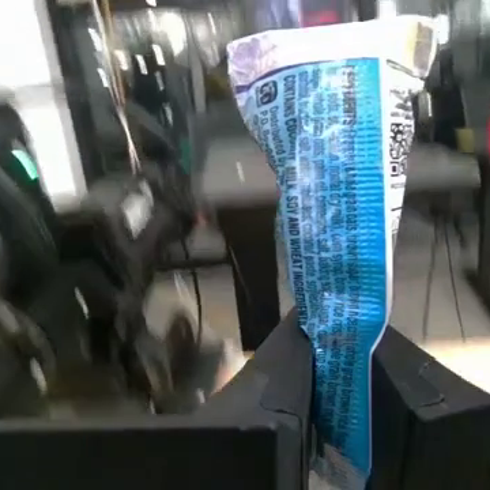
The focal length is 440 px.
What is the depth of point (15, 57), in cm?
277.6
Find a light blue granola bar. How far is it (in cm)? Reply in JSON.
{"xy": [334, 177], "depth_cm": 7.8}
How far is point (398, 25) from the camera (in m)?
0.077
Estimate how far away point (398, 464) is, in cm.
6.4
